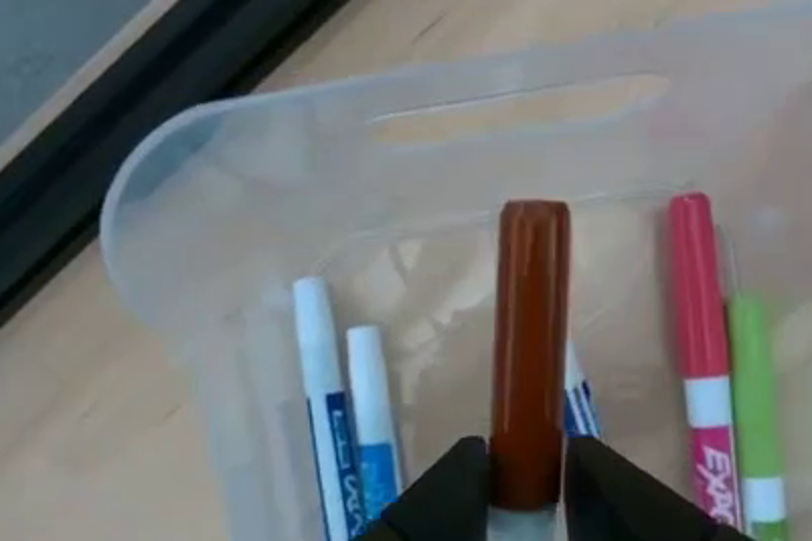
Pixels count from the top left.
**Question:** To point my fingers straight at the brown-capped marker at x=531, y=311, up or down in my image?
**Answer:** Up.

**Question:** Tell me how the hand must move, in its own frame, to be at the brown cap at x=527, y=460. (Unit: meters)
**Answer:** Right: 0.001 meters; up: 0.007 meters; back: 0.009 meters.

